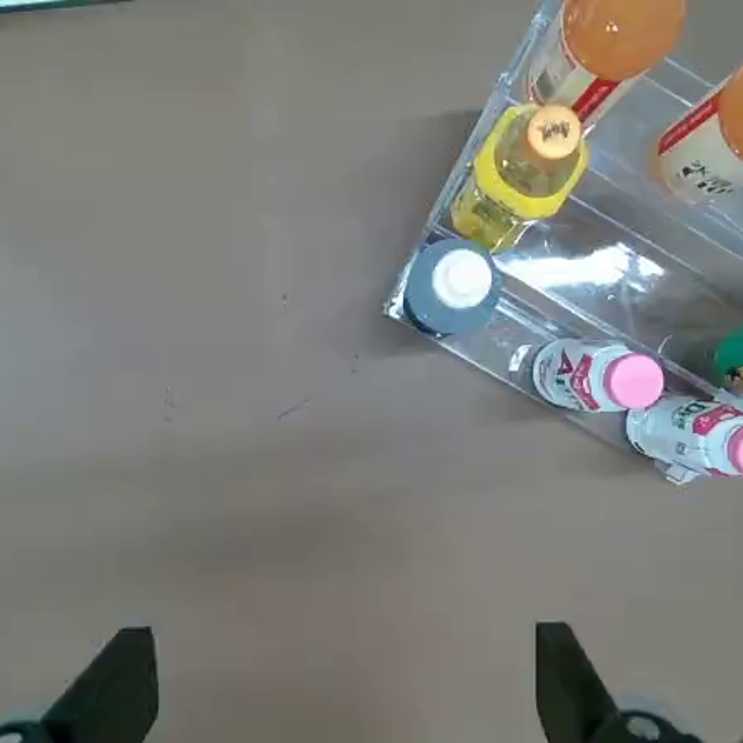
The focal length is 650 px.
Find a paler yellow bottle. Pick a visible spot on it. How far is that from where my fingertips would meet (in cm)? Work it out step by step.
Where the fingertips would meet: at (351, 628), depth ≈ 15.6 cm
Paler yellow bottle: at (530, 162), depth ≈ 35.1 cm
Forward = object depth - fingertip depth = 35.1 - 15.6 = 19.5 cm
Right of the fingertips ≈ 8.7 cm
Down from the fingertips ≈ -18.6 cm
Distance = √(forward² + right² + down²) = √(19.5² + 8.7² + (-18.6)²) = 28.3 cm
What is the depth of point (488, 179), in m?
0.39
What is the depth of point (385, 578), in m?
0.67
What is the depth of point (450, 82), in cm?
63.2
